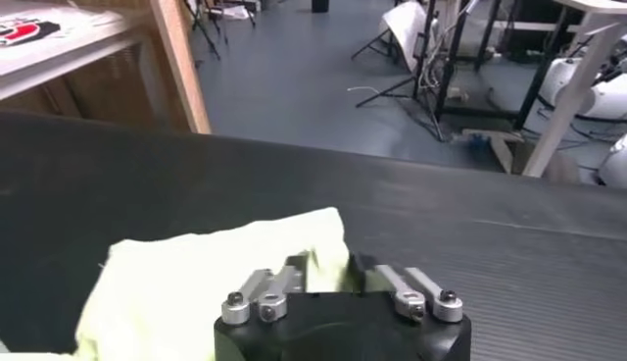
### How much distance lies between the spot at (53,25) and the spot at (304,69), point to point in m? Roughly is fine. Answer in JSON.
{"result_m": 1.8}

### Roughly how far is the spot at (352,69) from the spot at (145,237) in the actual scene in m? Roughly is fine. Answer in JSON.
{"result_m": 2.3}

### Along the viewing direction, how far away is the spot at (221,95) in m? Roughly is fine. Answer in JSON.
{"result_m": 2.0}

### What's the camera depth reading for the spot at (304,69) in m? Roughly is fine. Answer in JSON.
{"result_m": 2.3}

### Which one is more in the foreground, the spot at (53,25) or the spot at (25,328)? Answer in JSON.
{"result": "spot at (25,328)"}

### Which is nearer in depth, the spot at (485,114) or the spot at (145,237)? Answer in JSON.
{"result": "spot at (145,237)"}

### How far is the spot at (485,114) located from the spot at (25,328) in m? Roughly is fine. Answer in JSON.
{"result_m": 2.0}

